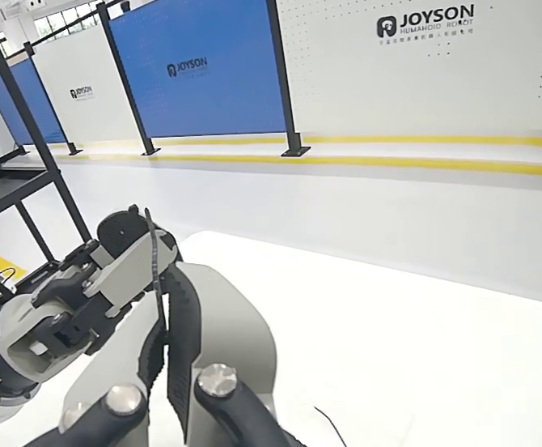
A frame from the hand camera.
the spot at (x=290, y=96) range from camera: 105.5 in
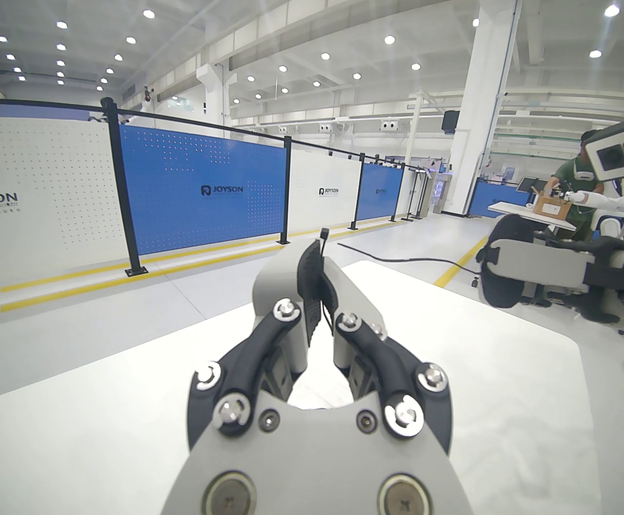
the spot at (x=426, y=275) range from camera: 88.3 in
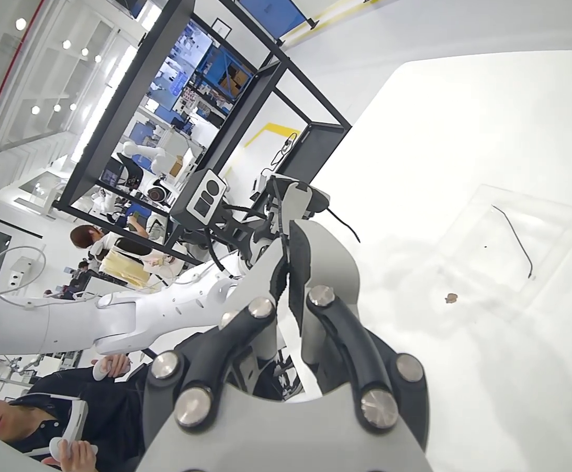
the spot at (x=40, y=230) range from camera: 158.6 in
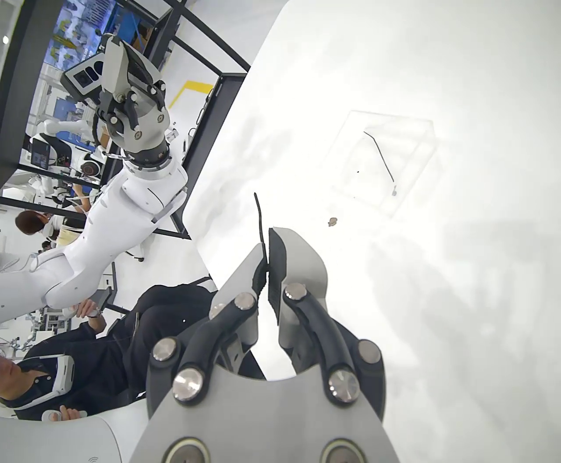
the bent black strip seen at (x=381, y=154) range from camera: 10.1 in
